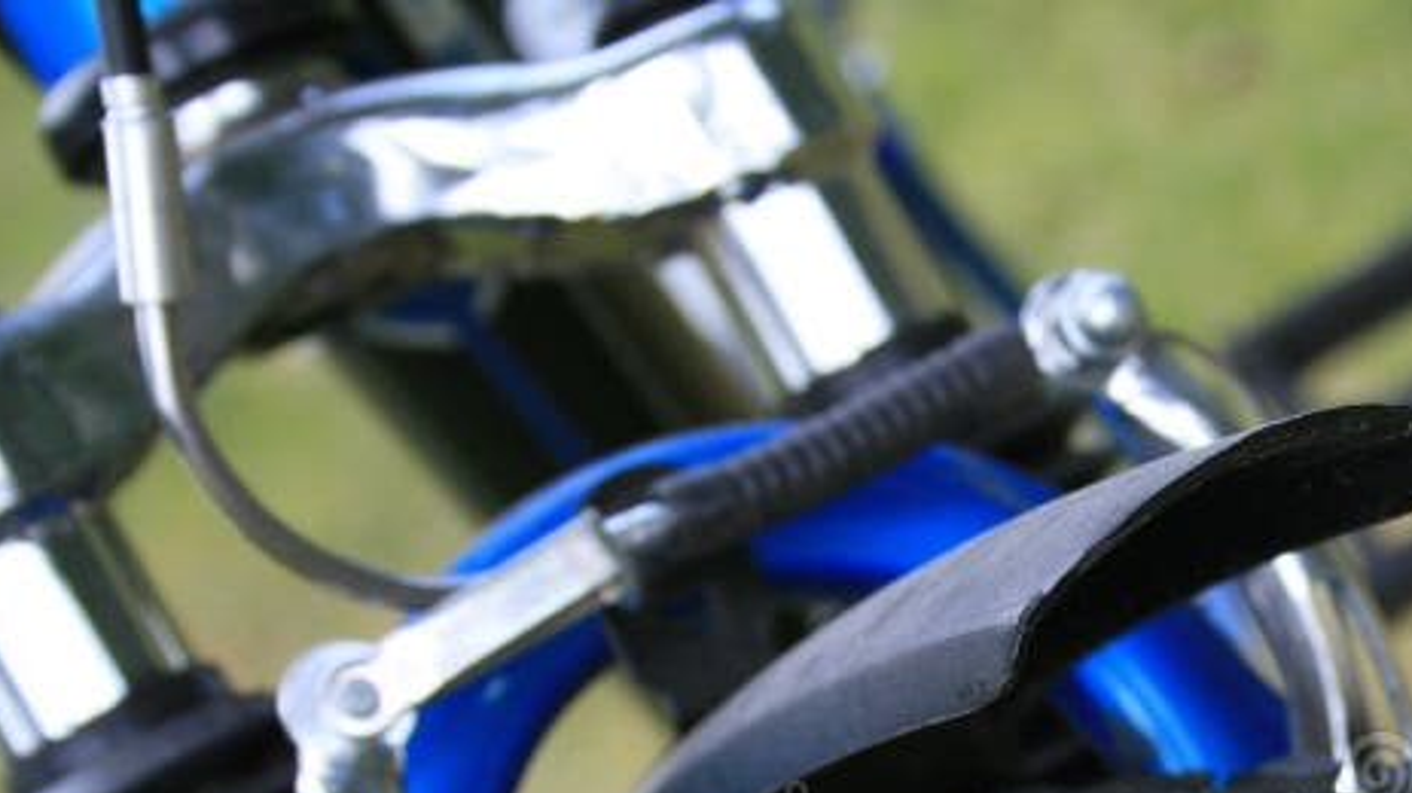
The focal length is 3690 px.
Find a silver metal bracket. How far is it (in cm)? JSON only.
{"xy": [1270, 599], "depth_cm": 43.3}
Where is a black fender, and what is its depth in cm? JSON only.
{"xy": [940, 690], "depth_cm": 37.8}
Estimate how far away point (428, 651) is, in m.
0.427
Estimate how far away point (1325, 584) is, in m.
0.430
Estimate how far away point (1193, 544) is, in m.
0.399
